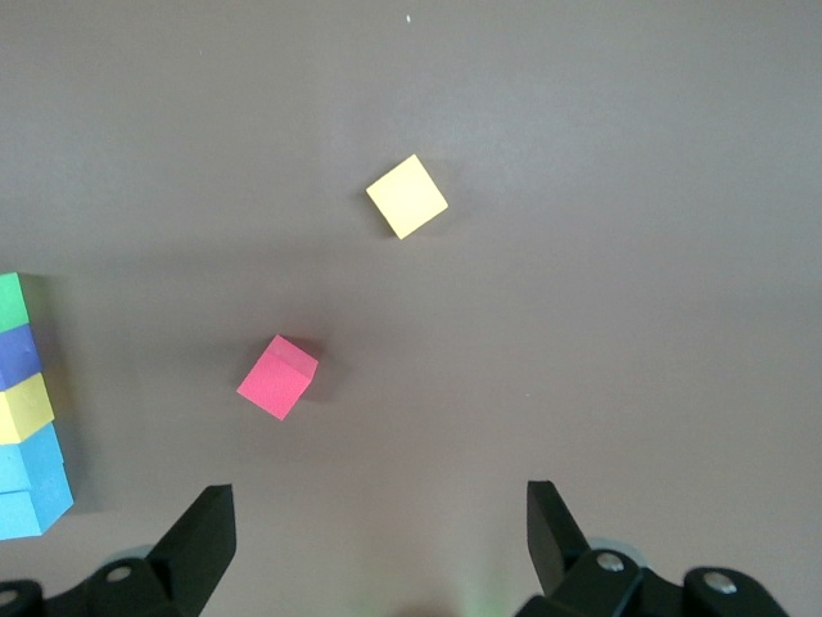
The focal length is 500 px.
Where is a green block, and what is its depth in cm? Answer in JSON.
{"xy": [13, 305], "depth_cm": 55.3}
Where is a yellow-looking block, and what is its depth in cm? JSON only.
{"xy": [406, 196], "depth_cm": 50.5}
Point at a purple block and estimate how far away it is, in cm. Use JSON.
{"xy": [18, 352], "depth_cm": 55.8}
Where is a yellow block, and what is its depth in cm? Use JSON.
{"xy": [27, 411], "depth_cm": 56.7}
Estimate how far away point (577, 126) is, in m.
0.552
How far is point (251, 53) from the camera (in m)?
0.519
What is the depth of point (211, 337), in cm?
59.1
